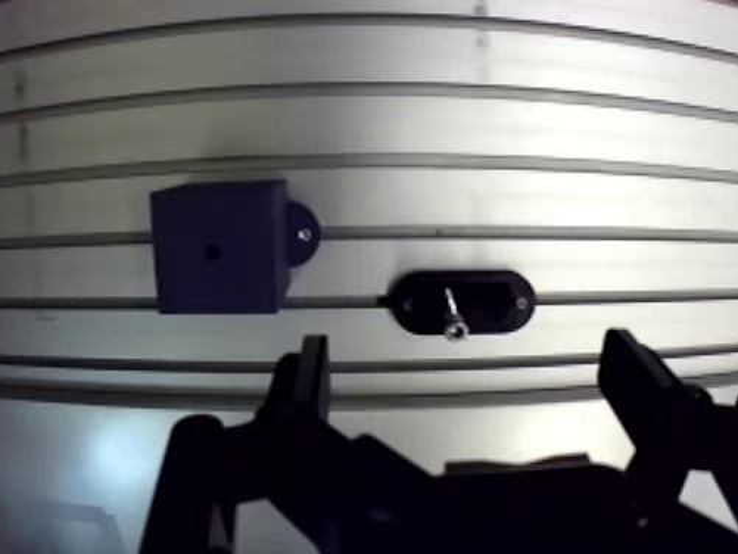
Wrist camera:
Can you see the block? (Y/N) Y
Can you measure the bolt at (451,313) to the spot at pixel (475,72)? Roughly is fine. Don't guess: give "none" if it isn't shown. roughly 17 cm
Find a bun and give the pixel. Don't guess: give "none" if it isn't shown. none
